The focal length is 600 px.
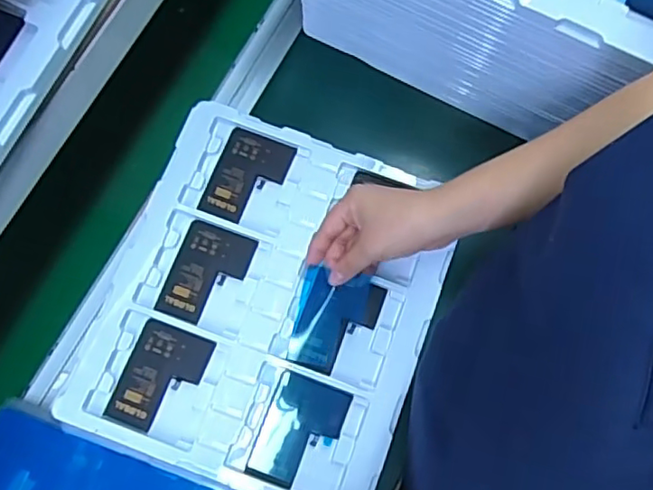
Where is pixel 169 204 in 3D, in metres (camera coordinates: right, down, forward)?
(-0.146, -0.038, 0.562)

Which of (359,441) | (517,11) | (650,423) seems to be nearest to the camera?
(650,423)

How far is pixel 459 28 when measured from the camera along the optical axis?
521 millimetres

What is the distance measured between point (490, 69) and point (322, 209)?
200 millimetres

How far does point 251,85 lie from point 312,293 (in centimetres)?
25.2

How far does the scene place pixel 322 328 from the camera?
1.772 feet

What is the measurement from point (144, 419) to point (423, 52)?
0.420 meters

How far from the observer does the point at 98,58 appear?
45.0 centimetres

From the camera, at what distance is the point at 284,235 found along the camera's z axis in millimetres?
560

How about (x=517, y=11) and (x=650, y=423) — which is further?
(x=517, y=11)

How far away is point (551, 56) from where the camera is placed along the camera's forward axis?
19.37 inches

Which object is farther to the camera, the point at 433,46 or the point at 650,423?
the point at 433,46

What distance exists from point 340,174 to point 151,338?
229 millimetres

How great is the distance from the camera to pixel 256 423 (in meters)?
0.520

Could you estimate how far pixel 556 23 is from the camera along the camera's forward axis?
460mm

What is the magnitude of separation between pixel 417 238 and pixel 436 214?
26 millimetres

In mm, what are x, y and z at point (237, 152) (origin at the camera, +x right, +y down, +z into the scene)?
(-85, -89, 581)

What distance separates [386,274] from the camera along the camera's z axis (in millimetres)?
554

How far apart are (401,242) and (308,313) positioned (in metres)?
0.118

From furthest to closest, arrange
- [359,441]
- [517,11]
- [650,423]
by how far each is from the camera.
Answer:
1. [359,441]
2. [517,11]
3. [650,423]

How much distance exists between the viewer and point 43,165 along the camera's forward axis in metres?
0.431

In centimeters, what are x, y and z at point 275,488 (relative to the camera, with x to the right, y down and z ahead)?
(-4.3, 20.5, 50.7)
